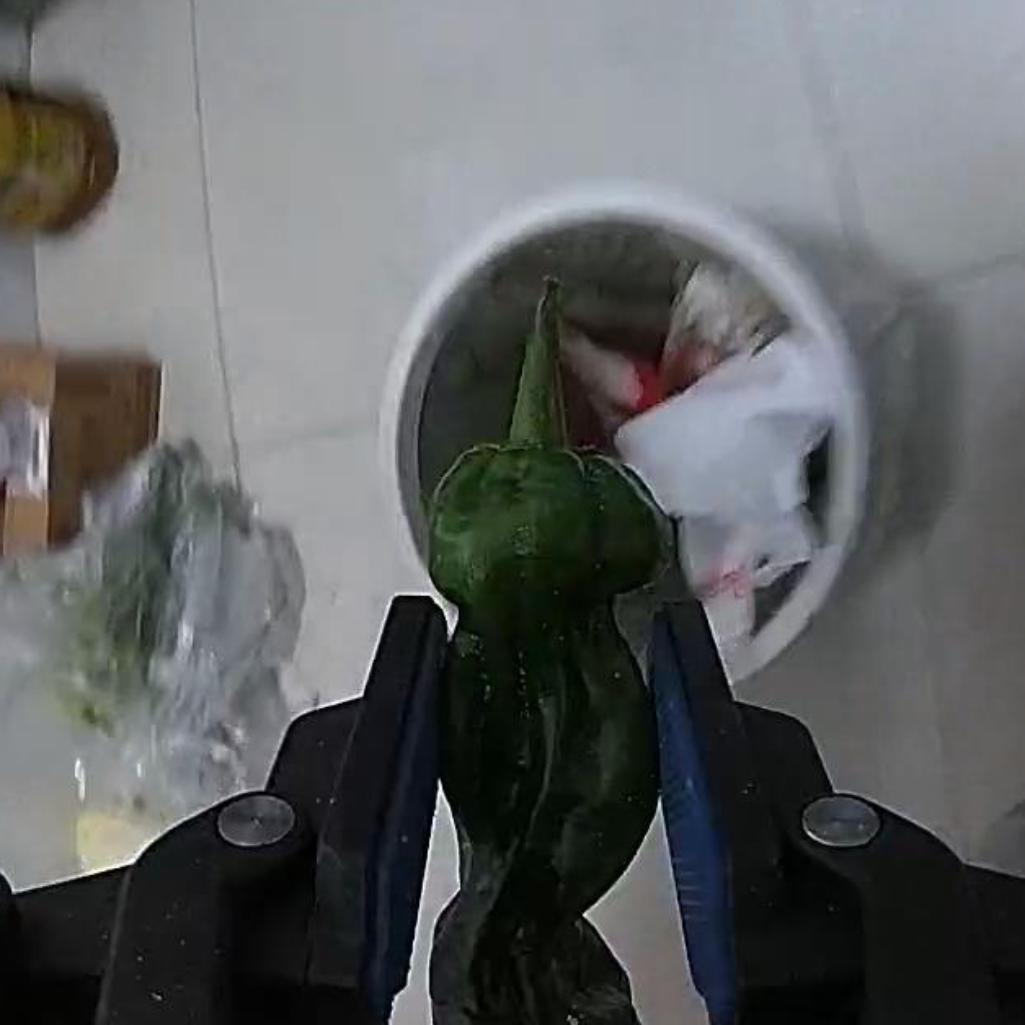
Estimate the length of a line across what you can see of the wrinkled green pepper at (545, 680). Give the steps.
Physical size ≈ 2.1 cm
Edges: (449, 680), (642, 680)
Apparent size = 642 − 449 = 193 px
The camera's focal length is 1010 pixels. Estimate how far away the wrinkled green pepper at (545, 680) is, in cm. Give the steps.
Distance from the camera = focal length × physical size / apparent size = 1010 × 2.1 / 193 = 11.0 cm
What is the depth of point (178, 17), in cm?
95.1
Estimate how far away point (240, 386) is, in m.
0.89
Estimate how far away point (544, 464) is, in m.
0.12
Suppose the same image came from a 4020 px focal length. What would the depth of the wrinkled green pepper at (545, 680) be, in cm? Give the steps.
Distance from the camera = focal length × physical size / apparent size = 4020 × 2.1 / 193 = 43.7 cm
